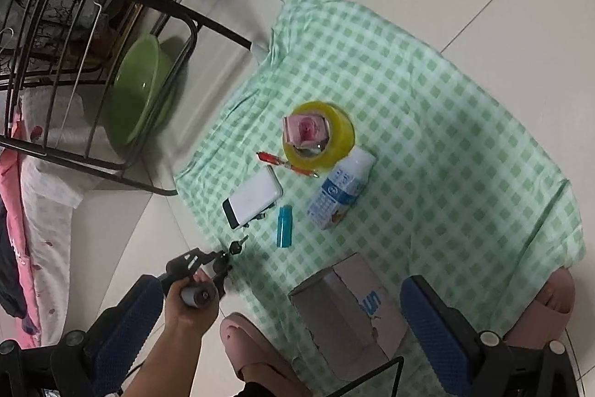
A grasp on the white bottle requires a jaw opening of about 5.3 cm.
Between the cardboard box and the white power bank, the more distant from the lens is the white power bank.
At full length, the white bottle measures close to 12.9 cm.
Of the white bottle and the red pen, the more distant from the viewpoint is the red pen.
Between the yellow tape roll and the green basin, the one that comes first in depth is the yellow tape roll.
